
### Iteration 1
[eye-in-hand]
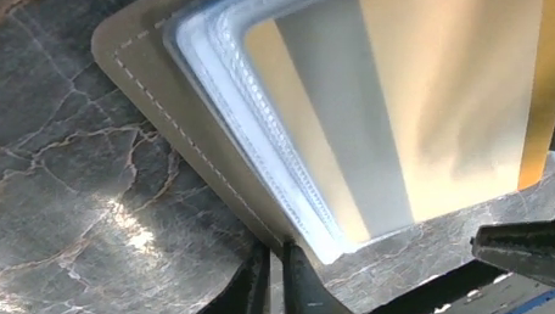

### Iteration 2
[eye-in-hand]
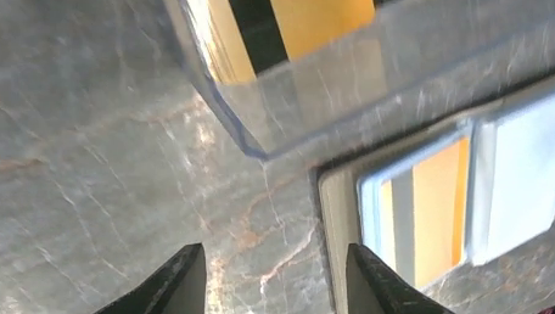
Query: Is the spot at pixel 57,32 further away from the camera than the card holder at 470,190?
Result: no
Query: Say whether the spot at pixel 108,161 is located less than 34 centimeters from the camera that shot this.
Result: yes
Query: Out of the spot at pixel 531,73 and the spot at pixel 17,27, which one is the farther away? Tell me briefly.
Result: Farther: the spot at pixel 531,73
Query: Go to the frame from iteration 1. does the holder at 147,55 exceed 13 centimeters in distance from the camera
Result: no
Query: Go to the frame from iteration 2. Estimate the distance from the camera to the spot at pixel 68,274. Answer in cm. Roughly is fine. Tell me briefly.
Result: Estimated at 21 centimeters.
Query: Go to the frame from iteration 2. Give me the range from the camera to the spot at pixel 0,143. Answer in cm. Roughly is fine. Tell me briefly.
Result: I'd estimate 17 centimeters.
